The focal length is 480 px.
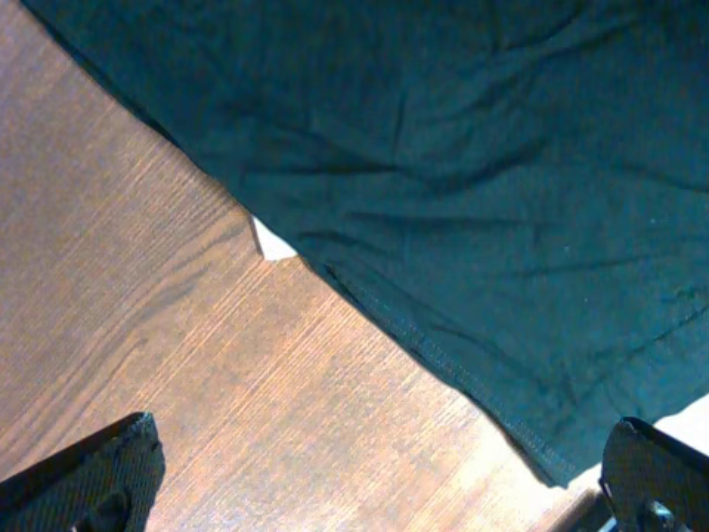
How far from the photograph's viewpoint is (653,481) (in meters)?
0.076

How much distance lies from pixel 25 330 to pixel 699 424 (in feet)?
1.525

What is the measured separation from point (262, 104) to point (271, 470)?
24.0 cm

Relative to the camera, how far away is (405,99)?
29.0cm

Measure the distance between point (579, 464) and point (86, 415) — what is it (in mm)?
337

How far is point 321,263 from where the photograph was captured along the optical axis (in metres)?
0.301

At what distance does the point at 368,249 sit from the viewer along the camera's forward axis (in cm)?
30.1

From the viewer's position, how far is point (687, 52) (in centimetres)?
28.8

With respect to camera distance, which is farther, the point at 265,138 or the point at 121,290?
the point at 121,290

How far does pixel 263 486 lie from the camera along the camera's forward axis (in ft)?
1.095

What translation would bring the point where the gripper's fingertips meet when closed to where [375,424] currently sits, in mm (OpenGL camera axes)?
(10, -75, -235)

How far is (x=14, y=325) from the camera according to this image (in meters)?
0.312

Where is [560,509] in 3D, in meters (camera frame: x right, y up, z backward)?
(0.153, -0.180, -0.344)

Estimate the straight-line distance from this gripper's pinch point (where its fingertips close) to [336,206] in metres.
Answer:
0.214

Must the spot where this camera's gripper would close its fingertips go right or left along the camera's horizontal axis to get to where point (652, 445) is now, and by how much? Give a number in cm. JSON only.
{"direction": "right", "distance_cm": 4.5}

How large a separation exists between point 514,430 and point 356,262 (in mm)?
161

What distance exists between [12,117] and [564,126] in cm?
33.4

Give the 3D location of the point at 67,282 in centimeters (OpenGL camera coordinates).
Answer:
(-17.9, -1.1, -30.9)

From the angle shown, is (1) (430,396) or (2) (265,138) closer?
(2) (265,138)

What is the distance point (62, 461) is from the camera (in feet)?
0.239

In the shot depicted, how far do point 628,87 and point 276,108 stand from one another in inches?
8.68

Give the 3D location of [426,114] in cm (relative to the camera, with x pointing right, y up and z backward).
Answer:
(4.4, 9.3, -29.1)

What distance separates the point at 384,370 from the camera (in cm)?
32.4

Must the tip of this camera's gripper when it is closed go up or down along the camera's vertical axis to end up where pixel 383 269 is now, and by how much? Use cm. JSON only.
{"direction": "up", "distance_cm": 3.2}

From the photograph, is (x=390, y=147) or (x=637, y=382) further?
(x=637, y=382)
